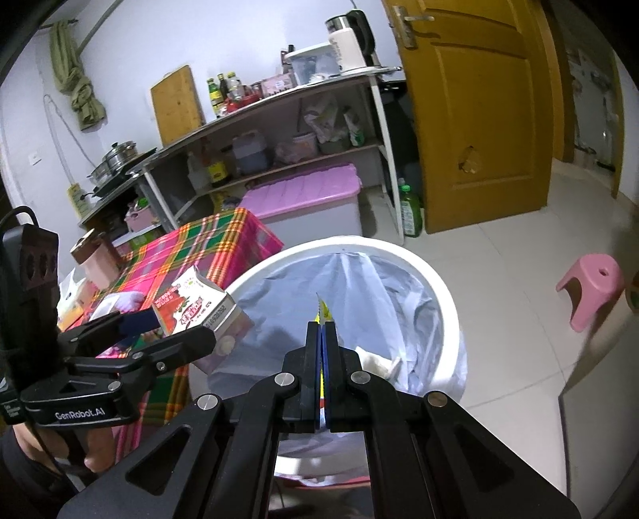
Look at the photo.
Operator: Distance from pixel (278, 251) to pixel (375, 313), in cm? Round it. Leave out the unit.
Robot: 28
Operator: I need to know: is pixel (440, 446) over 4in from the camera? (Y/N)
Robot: N
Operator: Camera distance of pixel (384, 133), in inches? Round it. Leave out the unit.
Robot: 29
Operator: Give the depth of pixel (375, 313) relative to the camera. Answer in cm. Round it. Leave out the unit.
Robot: 30
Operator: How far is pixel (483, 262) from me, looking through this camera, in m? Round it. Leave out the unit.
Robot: 0.84
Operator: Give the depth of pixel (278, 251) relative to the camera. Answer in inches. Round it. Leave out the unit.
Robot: 20
